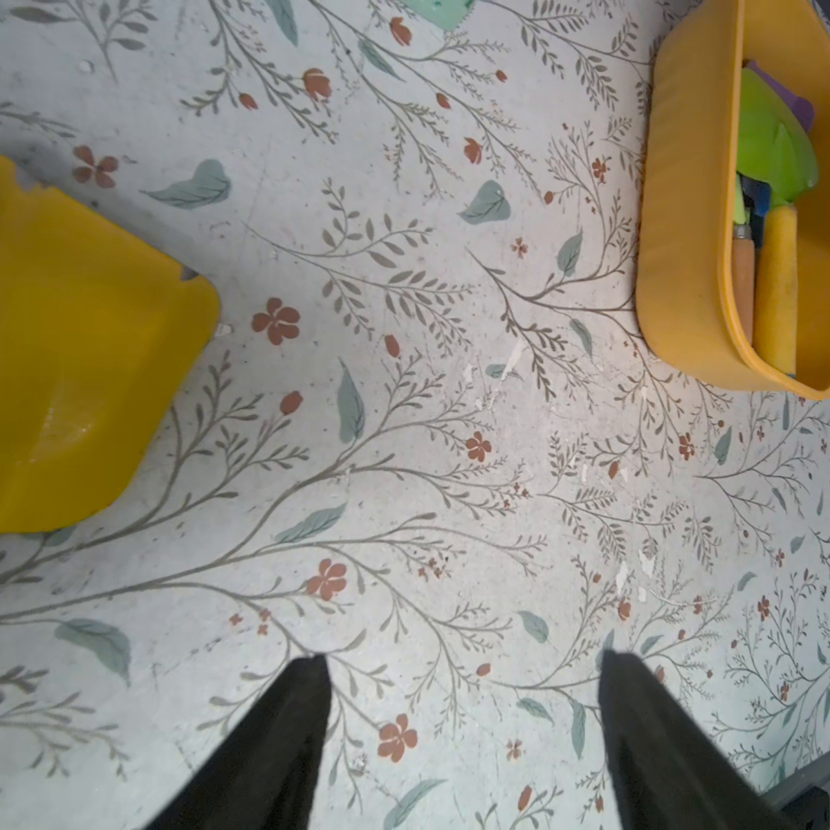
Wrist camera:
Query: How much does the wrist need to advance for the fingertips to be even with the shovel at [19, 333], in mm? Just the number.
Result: 64
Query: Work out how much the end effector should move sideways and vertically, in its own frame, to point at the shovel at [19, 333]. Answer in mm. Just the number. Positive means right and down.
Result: -123, -48
